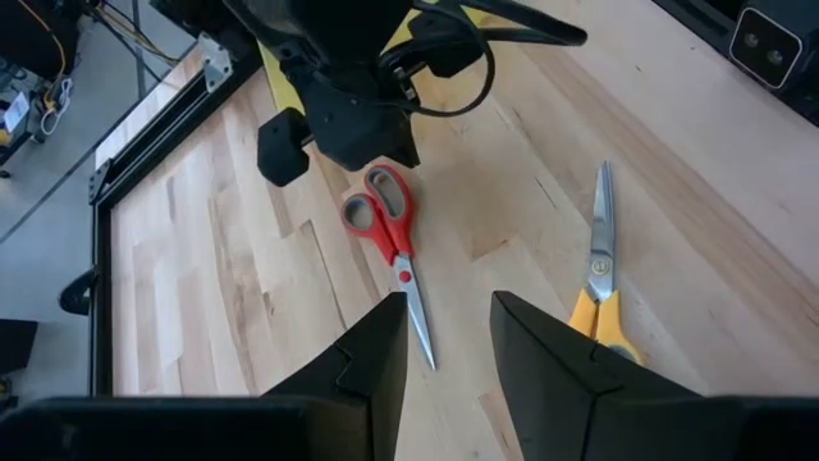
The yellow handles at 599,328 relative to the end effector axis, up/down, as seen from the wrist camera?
95 mm down
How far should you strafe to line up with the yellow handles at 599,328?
112 mm right
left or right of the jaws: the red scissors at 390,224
left
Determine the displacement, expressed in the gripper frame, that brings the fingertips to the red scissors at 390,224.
31 mm left / 64 mm down / 260 mm forward
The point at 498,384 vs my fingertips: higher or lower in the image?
lower
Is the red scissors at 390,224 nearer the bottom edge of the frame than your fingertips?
no
